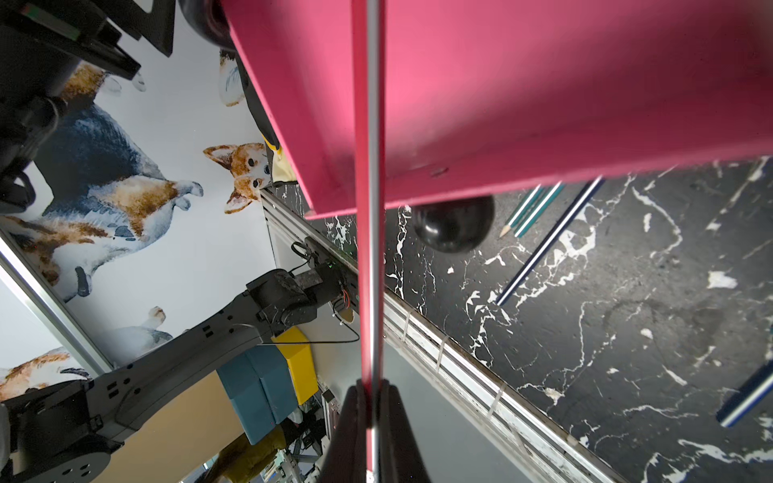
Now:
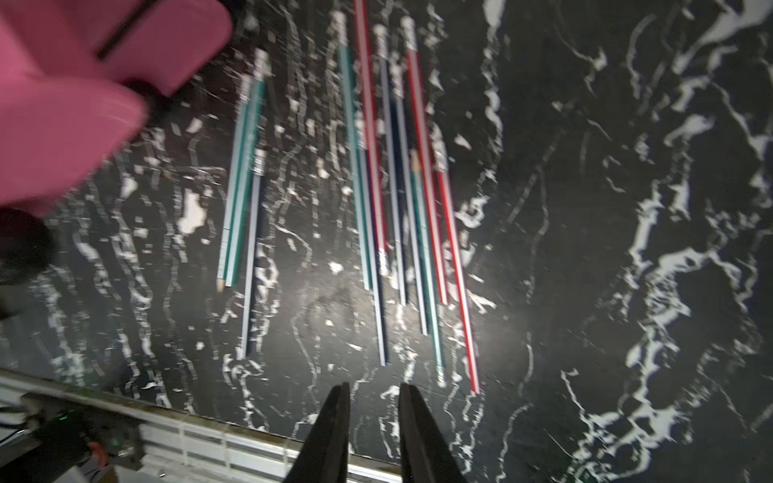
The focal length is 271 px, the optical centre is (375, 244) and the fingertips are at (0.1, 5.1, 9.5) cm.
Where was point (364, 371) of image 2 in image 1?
[669, 405]
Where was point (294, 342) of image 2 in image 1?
[572, 322]
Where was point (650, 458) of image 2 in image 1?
out of view
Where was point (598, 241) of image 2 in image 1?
out of view
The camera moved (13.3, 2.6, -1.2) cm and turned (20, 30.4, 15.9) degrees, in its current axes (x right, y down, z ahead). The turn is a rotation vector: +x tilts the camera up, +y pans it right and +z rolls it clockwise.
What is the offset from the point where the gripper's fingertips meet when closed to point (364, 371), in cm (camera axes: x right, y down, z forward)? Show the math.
Same point in image 1: (669, 405)
Lens distortion: small
With the camera's turn undone = (669, 405) rotated by (-20, -30.4, -15.9) degrees = (520, 408)
Shift in x = 520 - 364 = 156 px
Pixels from centre = 520 - 375 = 145 px
Depth = (focal length * move right - pixels from centre * move ahead) / shift = (271 * 13.3 - 145 * (-1.2)) / 156 = (3604.3 - (-174)) / 156 = 3778.3 / 156 = 24.2 cm
Right of the camera: about -1.0 cm
Down from the camera: about 10.6 cm
Offset = (right, down, depth) - fingertips = (-1.0, 10.6, 24.2) - (0.1, 5.1, 9.5) = (-1.1, 5.5, 14.7) cm
Between the fingers? no
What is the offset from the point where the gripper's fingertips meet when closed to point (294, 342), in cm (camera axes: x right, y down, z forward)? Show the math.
Same point in image 1: (572, 322)
Lens distortion: small
With the camera's turn undone = (572, 322) rotated by (-20, -30.4, -15.9) degrees = (437, 372)
Shift in x = 437 - 294 = 143 px
Pixels from centre = 437 - 375 = 62 px
Depth = (focal length * move right - pixels from centre * move ahead) / shift = (271 * 13.3 - 62 * (-1.2)) / 143 = (3604.3 - (-74.4)) / 143 = 3678.7 / 143 = 25.7 cm
Right of the camera: about -7.7 cm
Down from the camera: about 8.6 cm
Offset = (right, down, depth) - fingertips = (-7.7, 8.6, 25.7) - (0.1, 5.1, 9.5) = (-7.8, 3.5, 16.2) cm
Between the fingers? no
